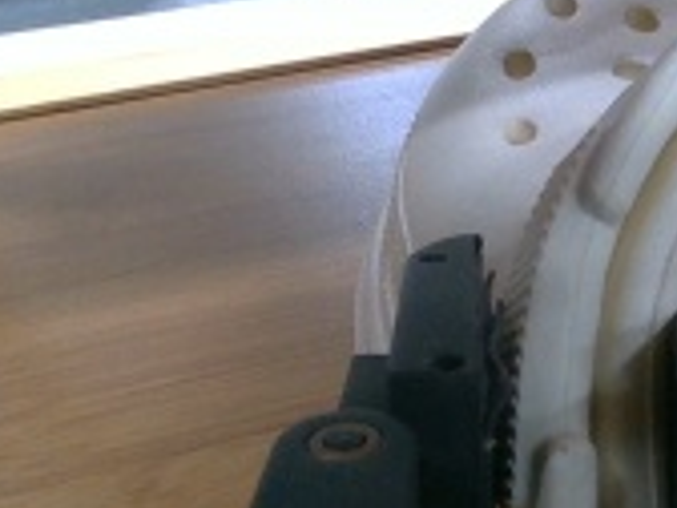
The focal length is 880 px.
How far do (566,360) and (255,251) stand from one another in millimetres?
165

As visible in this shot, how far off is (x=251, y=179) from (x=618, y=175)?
0.608 ft

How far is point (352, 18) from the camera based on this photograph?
0.321 metres

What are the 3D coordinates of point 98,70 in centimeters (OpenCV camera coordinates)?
(-7.6, -5.9, 31.2)

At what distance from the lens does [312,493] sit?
0.225 feet

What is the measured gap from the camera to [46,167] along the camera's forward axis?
0.281 m

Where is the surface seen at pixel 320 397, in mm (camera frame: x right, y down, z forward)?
(-4, 33, 205)

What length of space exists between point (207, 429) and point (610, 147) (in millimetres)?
137

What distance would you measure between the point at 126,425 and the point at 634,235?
0.485 feet

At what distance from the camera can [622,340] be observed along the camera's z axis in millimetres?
86

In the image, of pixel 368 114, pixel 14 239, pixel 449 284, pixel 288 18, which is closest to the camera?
pixel 449 284

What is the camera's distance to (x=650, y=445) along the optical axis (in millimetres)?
82

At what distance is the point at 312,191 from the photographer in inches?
10.18

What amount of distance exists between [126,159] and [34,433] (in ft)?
0.321

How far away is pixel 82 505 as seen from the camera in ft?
0.635

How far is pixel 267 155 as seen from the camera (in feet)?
0.896

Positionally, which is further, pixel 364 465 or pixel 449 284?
pixel 449 284

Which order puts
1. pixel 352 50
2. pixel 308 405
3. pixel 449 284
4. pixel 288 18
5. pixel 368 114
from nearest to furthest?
pixel 449 284
pixel 308 405
pixel 368 114
pixel 352 50
pixel 288 18

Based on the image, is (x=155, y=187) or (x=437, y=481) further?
(x=155, y=187)

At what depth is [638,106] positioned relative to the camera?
90 millimetres

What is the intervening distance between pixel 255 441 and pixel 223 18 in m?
0.182

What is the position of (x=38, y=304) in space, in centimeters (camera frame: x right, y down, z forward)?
(-7.4, 1.3, 23.9)

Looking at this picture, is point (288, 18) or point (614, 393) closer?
point (614, 393)
